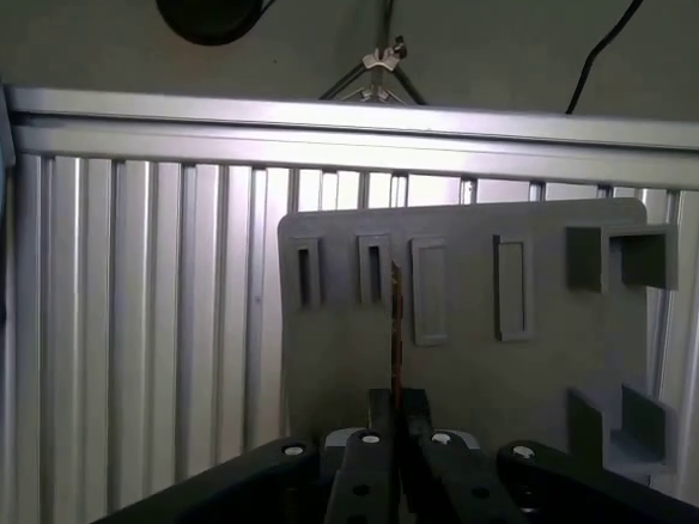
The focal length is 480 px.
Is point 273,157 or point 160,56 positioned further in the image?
point 160,56

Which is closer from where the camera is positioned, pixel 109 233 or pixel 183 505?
pixel 183 505

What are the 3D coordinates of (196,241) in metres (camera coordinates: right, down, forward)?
(-0.087, -0.012, 0.270)

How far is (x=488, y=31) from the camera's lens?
102.2 centimetres

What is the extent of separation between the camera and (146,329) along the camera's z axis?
27.4 centimetres

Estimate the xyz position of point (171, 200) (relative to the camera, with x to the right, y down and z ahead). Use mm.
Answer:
(-101, -35, 268)

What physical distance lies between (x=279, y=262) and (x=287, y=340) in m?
0.044

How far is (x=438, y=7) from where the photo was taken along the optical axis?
102.0 centimetres

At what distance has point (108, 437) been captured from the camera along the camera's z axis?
27.7 cm

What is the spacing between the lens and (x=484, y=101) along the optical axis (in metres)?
1.035

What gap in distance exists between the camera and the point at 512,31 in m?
1.022

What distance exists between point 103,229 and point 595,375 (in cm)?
29.2

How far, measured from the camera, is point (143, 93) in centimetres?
26.2

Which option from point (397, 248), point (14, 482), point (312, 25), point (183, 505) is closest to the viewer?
point (183, 505)

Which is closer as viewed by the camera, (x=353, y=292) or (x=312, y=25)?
(x=353, y=292)

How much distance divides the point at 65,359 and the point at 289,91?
884 mm

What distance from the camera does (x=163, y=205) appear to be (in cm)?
26.8

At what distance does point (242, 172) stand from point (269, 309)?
0.259ft

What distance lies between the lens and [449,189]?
267 mm

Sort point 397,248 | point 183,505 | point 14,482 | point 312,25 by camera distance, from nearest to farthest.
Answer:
point 183,505, point 397,248, point 14,482, point 312,25

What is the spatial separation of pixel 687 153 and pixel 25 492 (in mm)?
435

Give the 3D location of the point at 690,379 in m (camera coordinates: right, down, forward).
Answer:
(0.202, 0.070, 0.275)

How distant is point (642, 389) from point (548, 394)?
55mm
